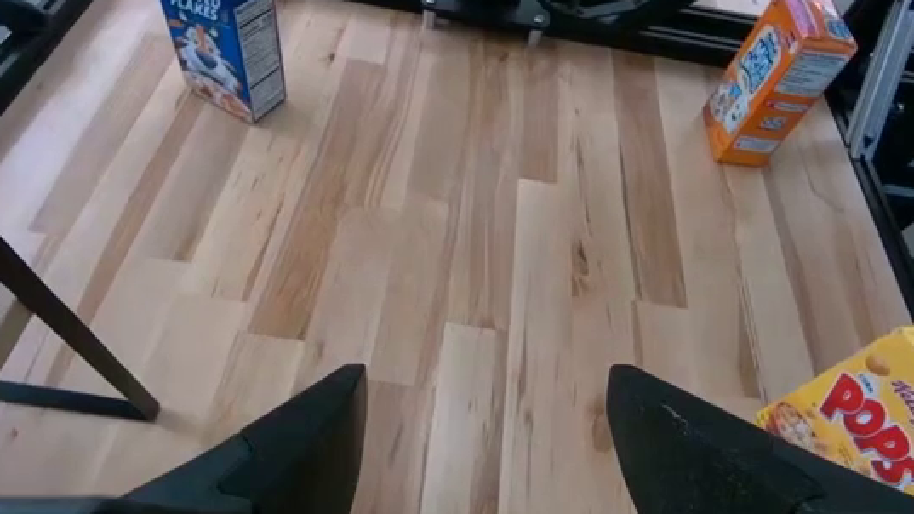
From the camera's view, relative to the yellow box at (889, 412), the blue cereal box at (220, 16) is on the left.
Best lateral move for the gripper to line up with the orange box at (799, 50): right.
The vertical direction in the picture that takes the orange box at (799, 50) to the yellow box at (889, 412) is down.
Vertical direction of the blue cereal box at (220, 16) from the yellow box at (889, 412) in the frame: up
